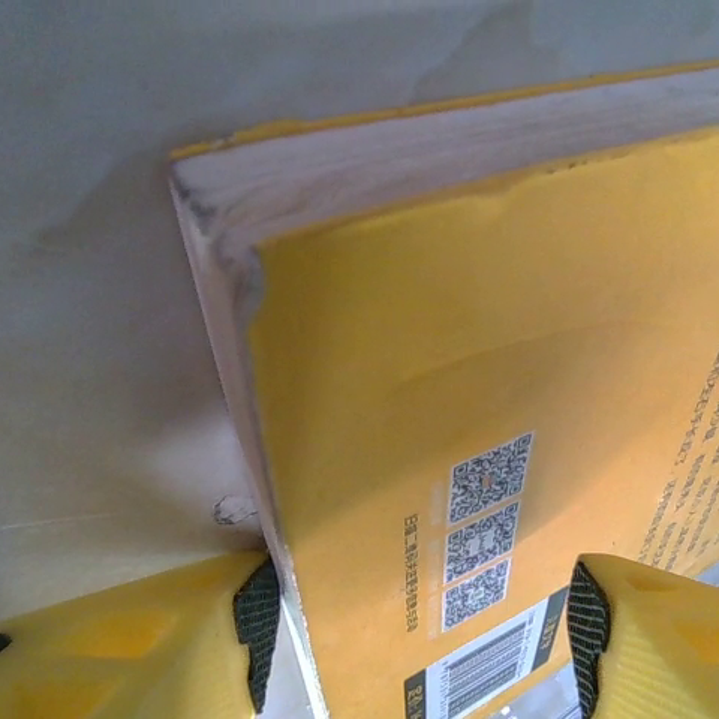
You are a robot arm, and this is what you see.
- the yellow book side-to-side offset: 1.0 centimetres right
